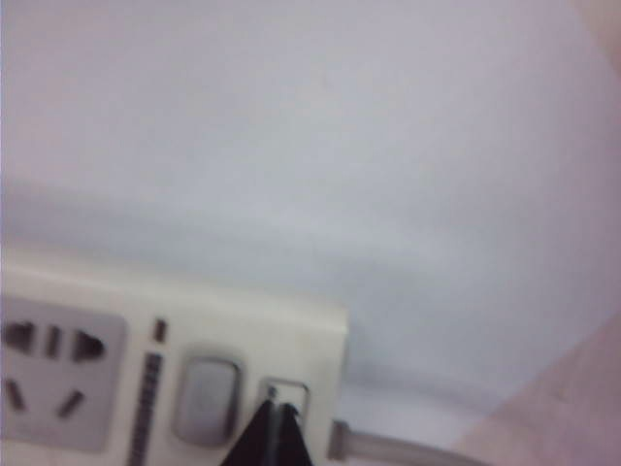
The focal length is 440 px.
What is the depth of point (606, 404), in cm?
15.9
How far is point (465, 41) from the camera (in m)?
0.15
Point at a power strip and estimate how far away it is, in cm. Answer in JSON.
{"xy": [134, 368], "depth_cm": 11.0}
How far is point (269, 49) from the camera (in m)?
0.15
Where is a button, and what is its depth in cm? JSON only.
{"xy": [208, 397], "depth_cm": 11.2}
